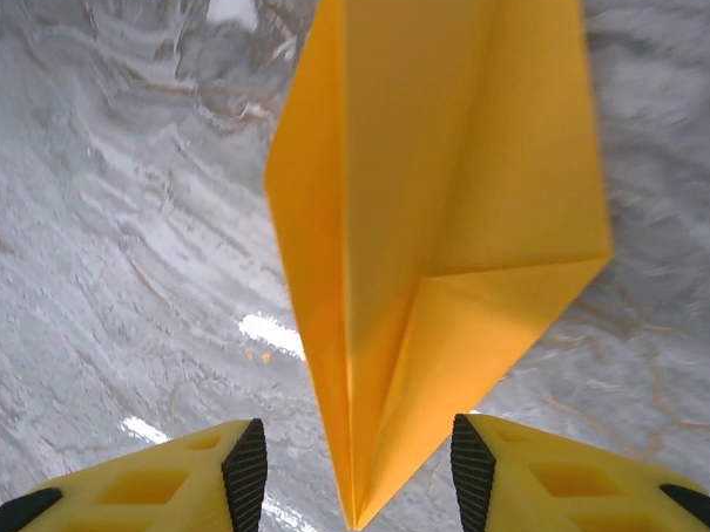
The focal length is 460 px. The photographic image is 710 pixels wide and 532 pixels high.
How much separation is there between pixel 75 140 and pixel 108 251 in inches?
1.95

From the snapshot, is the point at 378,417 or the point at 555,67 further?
the point at 378,417

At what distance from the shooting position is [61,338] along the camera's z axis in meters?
0.217

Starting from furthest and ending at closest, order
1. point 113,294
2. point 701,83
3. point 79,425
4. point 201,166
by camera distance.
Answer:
point 79,425
point 113,294
point 201,166
point 701,83

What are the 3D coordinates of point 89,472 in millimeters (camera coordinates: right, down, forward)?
(-40, 32, 69)

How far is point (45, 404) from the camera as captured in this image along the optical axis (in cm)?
23.0

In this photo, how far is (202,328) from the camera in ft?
0.605

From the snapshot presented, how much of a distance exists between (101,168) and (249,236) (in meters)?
0.077

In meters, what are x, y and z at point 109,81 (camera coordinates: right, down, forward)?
(-0.099, -0.075, 0.183)

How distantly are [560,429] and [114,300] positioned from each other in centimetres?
18.3

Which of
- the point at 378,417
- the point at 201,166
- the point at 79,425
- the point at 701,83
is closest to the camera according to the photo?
the point at 701,83

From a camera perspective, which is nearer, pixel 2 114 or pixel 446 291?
pixel 446 291

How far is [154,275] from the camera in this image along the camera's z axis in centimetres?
19.0

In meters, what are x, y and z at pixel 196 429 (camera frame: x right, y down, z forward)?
(-0.067, 0.070, 0.194)

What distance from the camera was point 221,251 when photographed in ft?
0.575

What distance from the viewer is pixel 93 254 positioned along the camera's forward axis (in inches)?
7.91

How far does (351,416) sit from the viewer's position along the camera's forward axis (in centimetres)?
14.0

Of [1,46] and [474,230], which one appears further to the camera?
[1,46]

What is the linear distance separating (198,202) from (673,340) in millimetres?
162

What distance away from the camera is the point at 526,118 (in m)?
0.126

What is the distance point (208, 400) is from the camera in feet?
0.620

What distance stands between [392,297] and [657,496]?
0.274ft

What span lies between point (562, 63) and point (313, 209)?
0.077 metres
